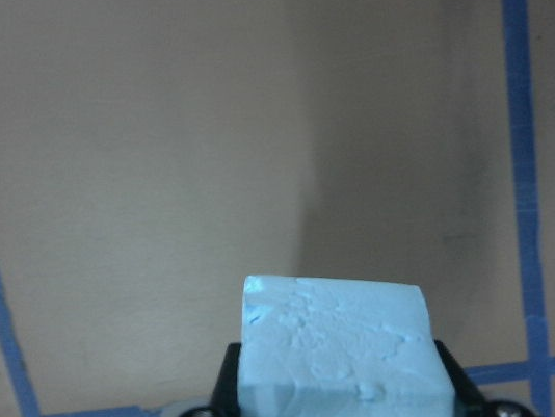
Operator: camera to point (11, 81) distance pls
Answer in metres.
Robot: Close to 0.21 metres.
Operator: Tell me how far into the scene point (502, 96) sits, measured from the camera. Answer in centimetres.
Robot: Roughly 19 centimetres from the viewpoint.
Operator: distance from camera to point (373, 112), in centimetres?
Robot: Point (373, 112) sits about 20 centimetres away.
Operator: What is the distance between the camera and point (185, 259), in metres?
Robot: I'd estimate 0.22 metres.
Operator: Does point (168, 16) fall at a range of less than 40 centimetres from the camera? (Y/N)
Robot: Y
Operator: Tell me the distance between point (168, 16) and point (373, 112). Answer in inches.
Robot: Roughly 4 inches.
